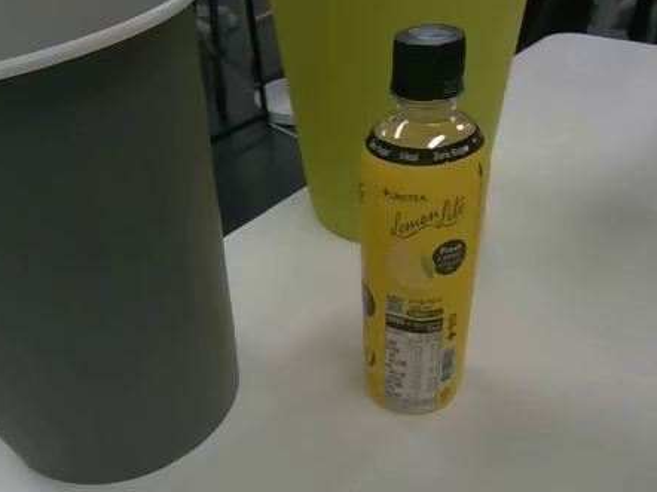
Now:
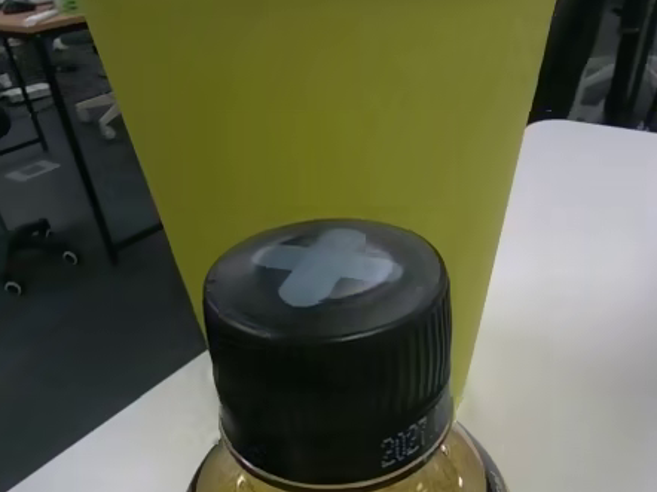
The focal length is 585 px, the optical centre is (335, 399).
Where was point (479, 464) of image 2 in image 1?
[473, 121]
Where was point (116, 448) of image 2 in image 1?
[245, 244]
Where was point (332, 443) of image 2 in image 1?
[430, 82]
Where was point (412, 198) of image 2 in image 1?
hidden
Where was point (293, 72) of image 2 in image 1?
out of view
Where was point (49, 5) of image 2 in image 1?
out of view
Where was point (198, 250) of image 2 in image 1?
[316, 97]
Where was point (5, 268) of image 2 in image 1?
hidden
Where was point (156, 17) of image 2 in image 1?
out of view
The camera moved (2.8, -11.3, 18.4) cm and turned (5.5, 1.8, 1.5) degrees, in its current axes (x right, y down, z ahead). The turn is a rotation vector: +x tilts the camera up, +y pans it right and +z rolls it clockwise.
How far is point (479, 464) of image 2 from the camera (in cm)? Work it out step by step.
Match in image 1: (473, 121)
Lens distortion: small
Without the rotation = (473, 121) rotated by (-5.5, -1.8, -1.5) degrees = (442, 186)
Disparity in y = 186 - 464 = -278 px
Pixels from centre = 186 - 399 = -213 px
Depth = (focal length * move down - pixels from centre * move ahead) / disparity = (585 * (-11.3) - (-213) * 18.4) / (-278) = (-6610.5 - (-3919.2)) / (-278) = -2691.3 / (-278) = 9.7 cm
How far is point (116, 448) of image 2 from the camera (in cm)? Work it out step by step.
Match in image 1: (245, 244)
Lens distortion: small
Without the rotation = (245, 244) rotated by (-5.5, -1.8, -1.5) degrees = (225, 305)
Disparity in y = 305 - 448 = -143 px
Pixels from centre = 305 - 399 = -94 px
Depth = (focal length * move down - pixels from centre * move ahead) / disparity = (585 * (-11.3) - (-94) * 18.4) / (-143) = (-6610.5 - (-1729.6)) / (-143) = -4880.9 / (-143) = 34.1 cm
